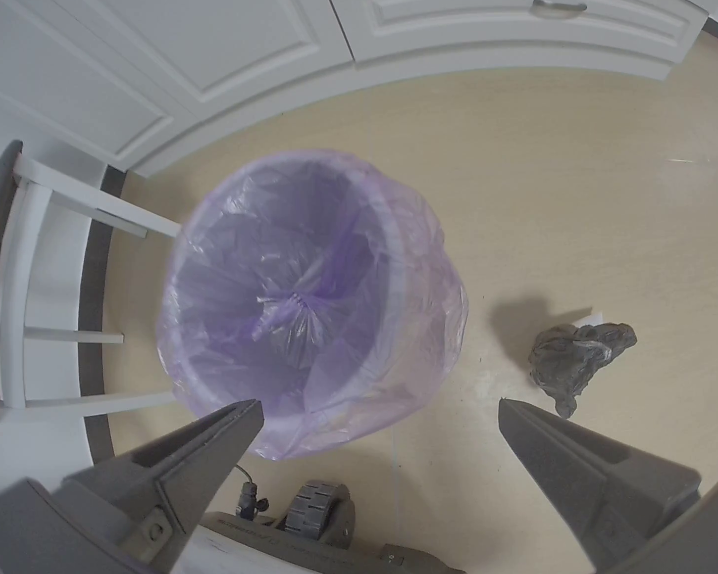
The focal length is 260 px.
With the point at [606, 271] set to zero depth, the point at [189, 418] sits at 20 centimetres.
Of the point at [317, 137] and the point at [304, 194], nearest the camera position is the point at [304, 194].
Relative to the camera, the point at [189, 142] sits at a depth of 59 centimetres.
In terms of distance to the camera, between the point at [603, 228] and the point at [450, 48] the larger belongs to the point at [450, 48].
The real-world distance between the point at [317, 137] and the point at [189, 142] is approximately 41 centimetres.
Measured point to point, the point at [189, 418] and the point at [304, 194] are 59 centimetres apart.
The distance of the point at [450, 48] from the point at [603, 228] is about 44 centimetres.
